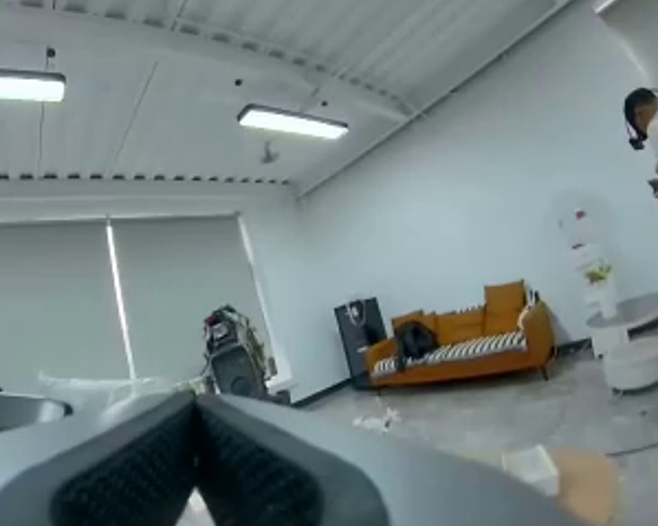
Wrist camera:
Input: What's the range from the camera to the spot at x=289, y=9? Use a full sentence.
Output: The spot at x=289, y=9 lies at roughly 198.3cm from the camera.
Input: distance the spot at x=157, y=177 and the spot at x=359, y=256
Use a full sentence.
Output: Measured point to point, the spot at x=157, y=177 and the spot at x=359, y=256 are 290.2cm apart.
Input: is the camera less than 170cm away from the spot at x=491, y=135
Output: No
